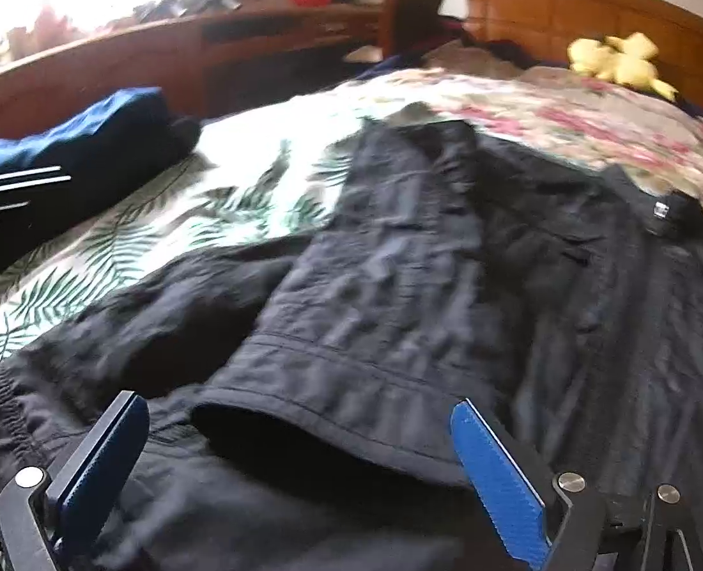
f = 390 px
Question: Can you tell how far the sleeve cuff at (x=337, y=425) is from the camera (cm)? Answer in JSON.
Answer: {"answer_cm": 14}

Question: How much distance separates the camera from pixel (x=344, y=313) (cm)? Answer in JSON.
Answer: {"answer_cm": 20}

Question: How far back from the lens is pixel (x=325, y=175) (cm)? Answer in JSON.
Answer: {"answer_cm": 43}

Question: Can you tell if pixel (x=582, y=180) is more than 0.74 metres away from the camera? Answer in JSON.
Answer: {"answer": false}

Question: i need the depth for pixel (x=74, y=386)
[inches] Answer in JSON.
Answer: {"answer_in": 6}

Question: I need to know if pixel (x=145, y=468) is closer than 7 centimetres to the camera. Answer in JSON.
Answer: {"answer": false}

